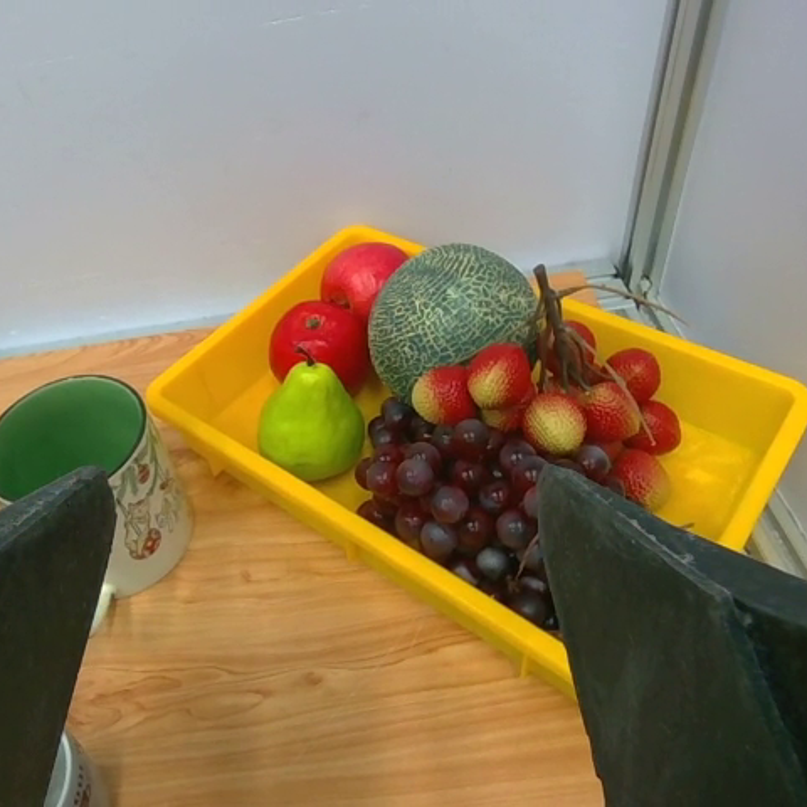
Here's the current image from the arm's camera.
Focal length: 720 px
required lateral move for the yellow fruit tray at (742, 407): right
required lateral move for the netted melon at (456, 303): right
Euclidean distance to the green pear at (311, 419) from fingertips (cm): 32
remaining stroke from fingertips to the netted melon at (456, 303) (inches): 10
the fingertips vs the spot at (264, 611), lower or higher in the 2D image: higher
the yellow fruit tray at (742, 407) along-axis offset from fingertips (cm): 21
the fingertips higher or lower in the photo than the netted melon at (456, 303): lower
